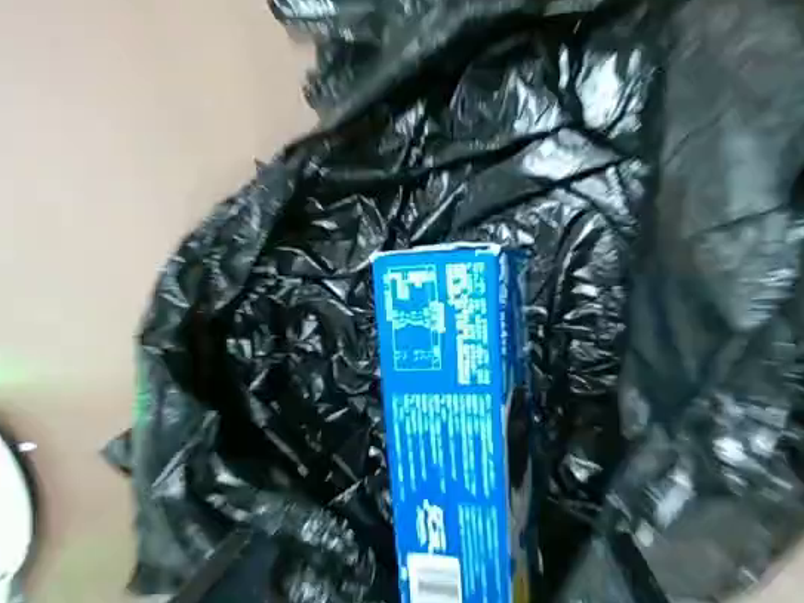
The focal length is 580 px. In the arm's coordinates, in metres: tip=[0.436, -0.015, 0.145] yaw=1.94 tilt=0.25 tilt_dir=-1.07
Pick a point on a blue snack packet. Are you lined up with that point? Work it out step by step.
Blue snack packet: pixel (449, 433)
Going straight down, the gripper lands at: (501, 442)
Error right in the image ≈ -0.023 m
Error up in the image ≈ 0.001 m
Image right, in the arm's axes = (cos(yaw), sin(yaw)) = (cos(1.94), sin(1.94)) = (-0.361, 0.933)
Image up, in the arm's axes = (-sin(yaw), cos(yaw)) = (-0.933, -0.361)
Move = error right × image right + error up × image up = -0.023 × (-0.361, 0.933) + 0.001 × (-0.933, -0.361) = (0.007, -0.022) m
Target = tip + move = (0.436, -0.015) + (0.007, -0.022) = (0.443, -0.037) m
Distance to move = √(0.007² + (-0.022)²) = 0.023 m
Lined up (within 0.02 m)? 0.023 ≥ 0.02, so no
